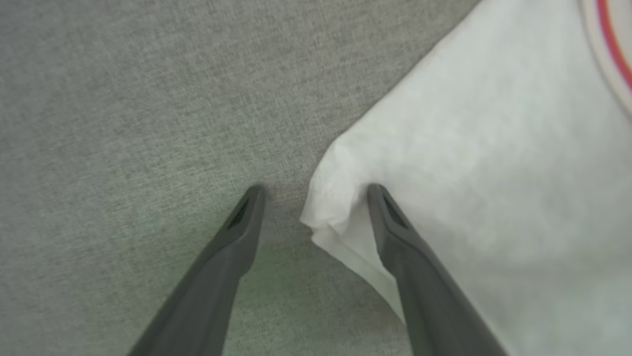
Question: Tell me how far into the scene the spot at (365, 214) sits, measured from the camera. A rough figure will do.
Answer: That's 10 cm.

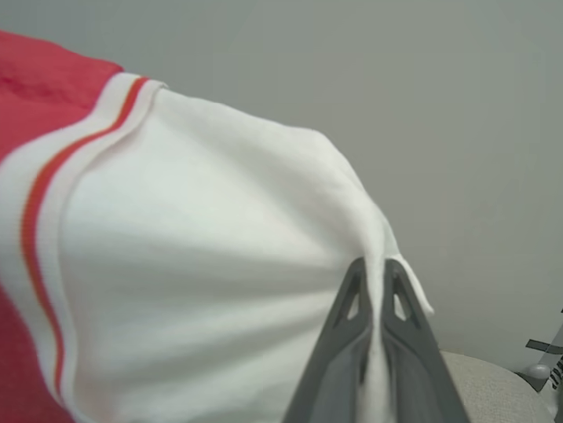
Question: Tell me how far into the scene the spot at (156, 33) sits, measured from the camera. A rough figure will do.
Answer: That's 55 cm.

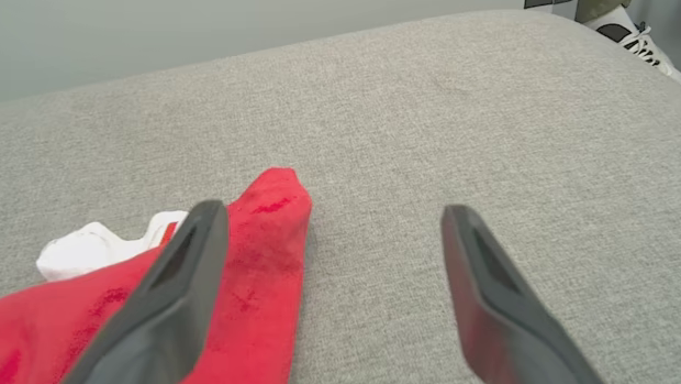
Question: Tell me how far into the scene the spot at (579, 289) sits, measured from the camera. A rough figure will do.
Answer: That's 22 cm.

